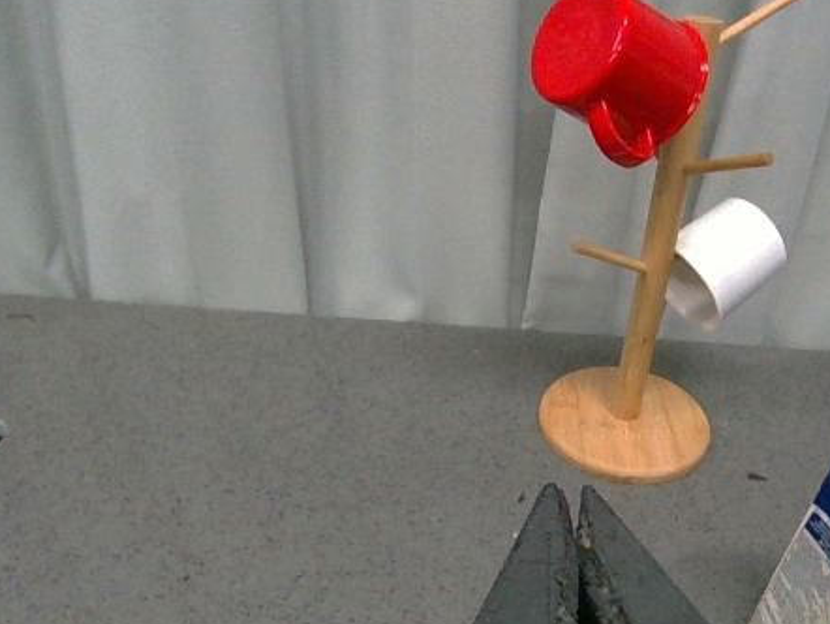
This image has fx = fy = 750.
The width across the cup at 622,64 works out to 92 millimetres.
